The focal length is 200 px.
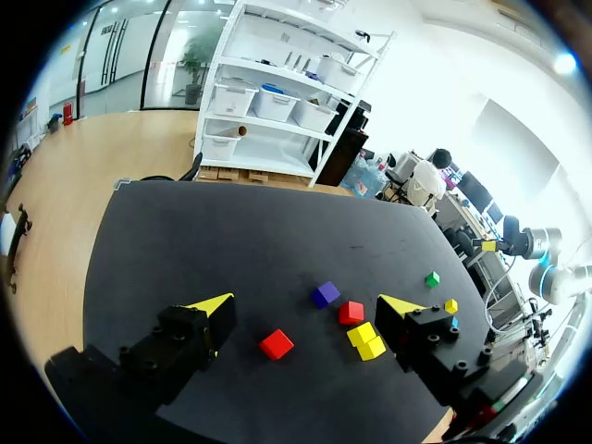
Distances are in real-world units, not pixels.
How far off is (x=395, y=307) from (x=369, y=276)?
330 mm

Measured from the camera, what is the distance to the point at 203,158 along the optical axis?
137.4 cm

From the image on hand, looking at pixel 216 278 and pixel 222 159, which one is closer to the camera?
pixel 216 278

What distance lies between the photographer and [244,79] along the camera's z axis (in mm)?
1308

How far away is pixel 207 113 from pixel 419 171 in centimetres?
214.6

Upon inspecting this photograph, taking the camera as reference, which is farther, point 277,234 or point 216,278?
point 277,234

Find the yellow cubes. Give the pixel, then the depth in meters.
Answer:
[367, 341], 0.255 meters

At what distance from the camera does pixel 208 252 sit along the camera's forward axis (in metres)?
0.285

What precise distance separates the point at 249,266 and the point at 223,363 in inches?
6.26

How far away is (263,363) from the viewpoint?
20.7cm

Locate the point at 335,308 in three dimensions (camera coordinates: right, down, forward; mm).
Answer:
(52, 141, 311)

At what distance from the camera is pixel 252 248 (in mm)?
327

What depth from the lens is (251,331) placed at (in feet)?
0.760

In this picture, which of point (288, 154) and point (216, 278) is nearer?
point (216, 278)

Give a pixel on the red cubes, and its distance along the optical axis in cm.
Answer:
(276, 345), 20.7 cm

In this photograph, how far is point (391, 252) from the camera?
0.487 m

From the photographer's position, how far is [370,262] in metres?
0.427

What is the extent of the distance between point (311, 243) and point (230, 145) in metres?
1.306

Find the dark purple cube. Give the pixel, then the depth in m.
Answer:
(324,294), 0.288 m

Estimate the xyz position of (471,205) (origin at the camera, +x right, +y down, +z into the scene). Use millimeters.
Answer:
(2400, -296, 2042)
